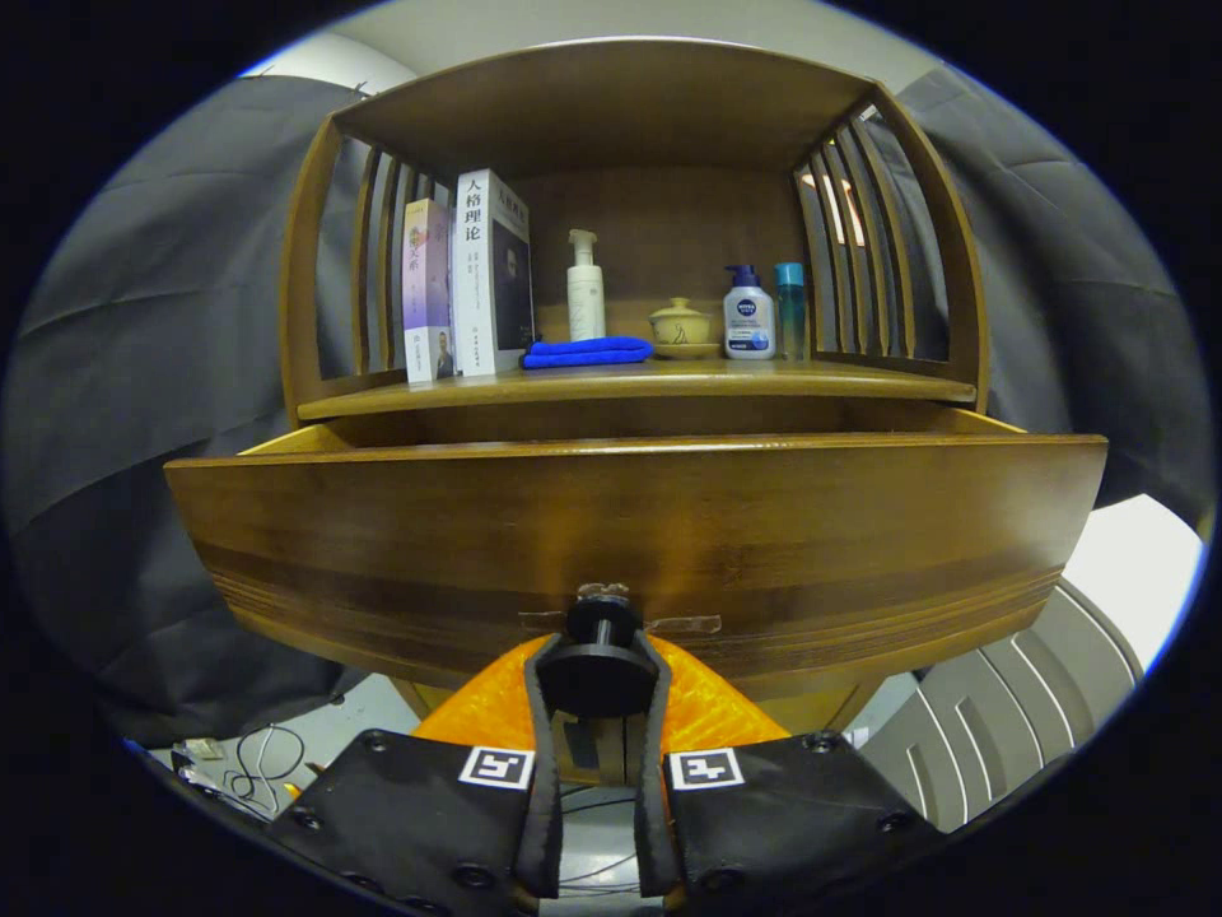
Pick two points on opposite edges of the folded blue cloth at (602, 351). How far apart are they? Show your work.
Real size ≈ 13.3 cm
Endpoints: (524, 356), (652, 348)
Size in pixels = √((652 − 524)² + (356 − 348)²) = 128 px
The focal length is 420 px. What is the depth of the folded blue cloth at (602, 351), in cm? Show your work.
Depth = focal length × real size ÷ size in pixels = 420 × 13.3 ÷ 128 = 43.6 cm
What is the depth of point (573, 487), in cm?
13.1
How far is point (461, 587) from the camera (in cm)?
14.8
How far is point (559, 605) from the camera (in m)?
0.15
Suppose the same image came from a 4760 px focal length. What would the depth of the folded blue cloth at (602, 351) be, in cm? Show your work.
Depth = focal length × real size ÷ size in pixels = 4760 × 13.3 ÷ 128 = 494.6 cm
